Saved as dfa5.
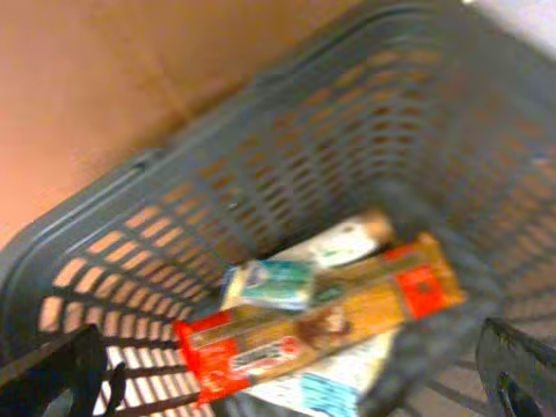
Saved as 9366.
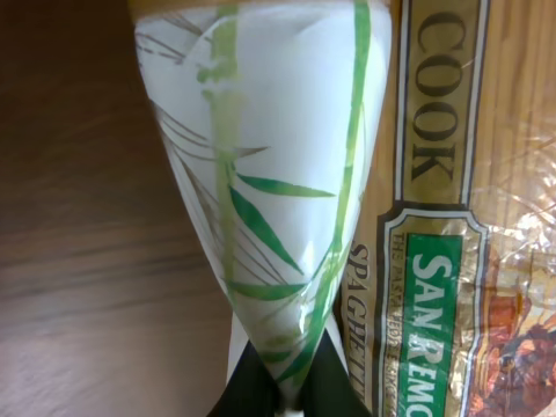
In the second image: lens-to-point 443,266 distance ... 84 millimetres
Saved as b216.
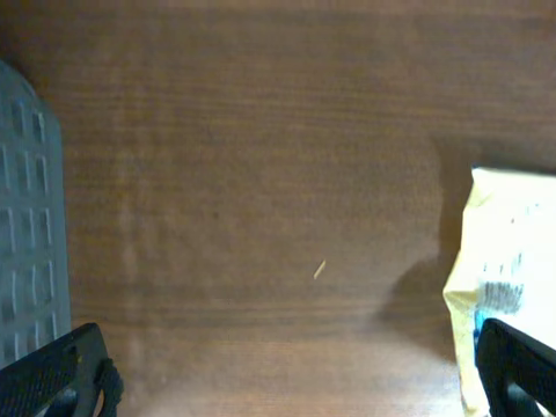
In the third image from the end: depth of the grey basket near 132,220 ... 300 millimetres
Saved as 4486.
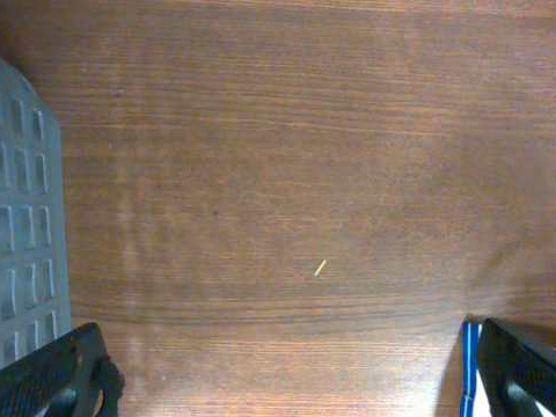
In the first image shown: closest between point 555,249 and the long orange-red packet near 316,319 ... point 555,249
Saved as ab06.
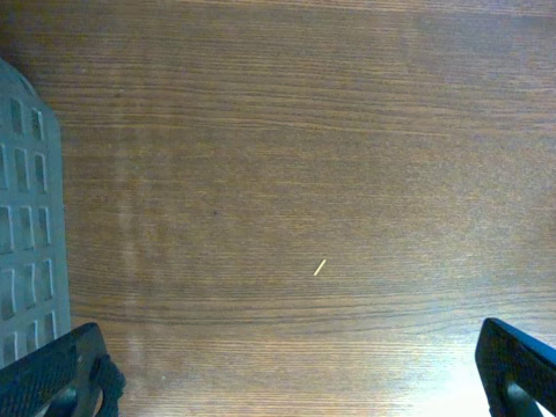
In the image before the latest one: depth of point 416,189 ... 316 millimetres
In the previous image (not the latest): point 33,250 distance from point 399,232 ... 279 millimetres
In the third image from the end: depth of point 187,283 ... 319 millimetres
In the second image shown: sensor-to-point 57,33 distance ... 103 millimetres
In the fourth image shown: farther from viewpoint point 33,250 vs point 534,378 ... point 33,250
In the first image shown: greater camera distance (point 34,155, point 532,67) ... point 34,155
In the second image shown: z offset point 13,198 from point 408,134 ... 38 millimetres
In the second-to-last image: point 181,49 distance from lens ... 321 millimetres
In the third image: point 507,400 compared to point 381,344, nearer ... point 507,400
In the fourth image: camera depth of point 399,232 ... 316 millimetres
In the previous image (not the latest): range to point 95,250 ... 321 millimetres
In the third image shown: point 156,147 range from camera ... 321 millimetres
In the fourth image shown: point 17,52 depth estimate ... 324 millimetres
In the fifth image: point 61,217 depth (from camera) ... 317 millimetres
